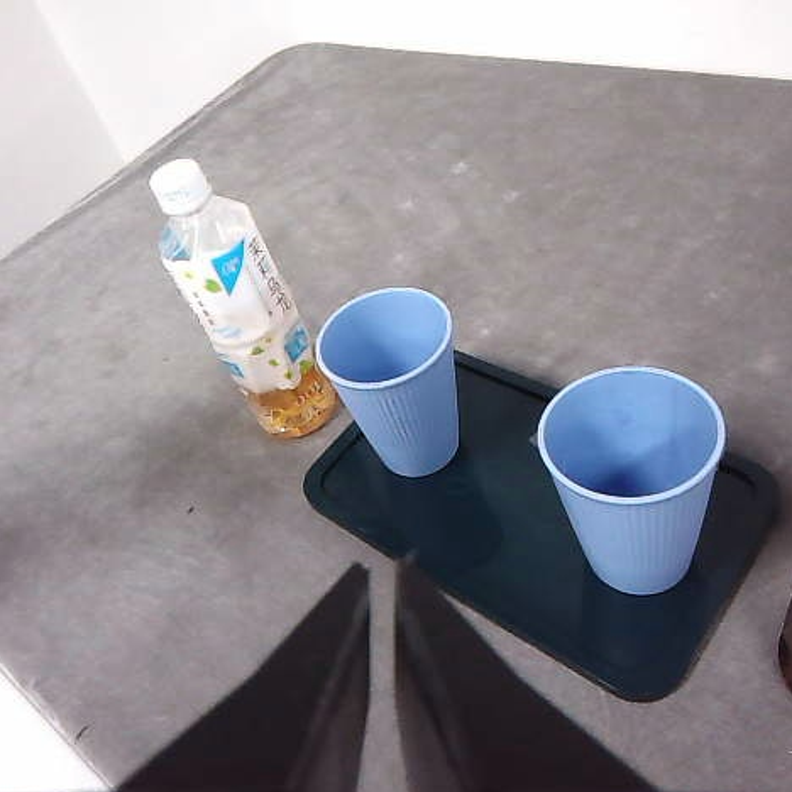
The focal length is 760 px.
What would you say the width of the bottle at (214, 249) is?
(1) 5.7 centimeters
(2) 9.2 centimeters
1
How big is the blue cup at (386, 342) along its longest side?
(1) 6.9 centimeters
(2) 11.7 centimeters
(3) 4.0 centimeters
2
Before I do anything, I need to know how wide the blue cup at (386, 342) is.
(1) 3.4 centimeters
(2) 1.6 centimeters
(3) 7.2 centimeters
3
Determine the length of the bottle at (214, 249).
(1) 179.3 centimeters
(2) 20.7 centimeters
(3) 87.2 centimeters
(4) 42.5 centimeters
2
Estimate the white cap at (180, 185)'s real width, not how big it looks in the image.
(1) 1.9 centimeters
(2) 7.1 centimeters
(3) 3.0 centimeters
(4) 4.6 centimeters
3
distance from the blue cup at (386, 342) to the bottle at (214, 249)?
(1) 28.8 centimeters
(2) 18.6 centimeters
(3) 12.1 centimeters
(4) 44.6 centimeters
3
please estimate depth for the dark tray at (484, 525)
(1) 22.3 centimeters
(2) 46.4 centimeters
2
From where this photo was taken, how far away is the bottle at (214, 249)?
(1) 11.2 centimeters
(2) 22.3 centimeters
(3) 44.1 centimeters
3
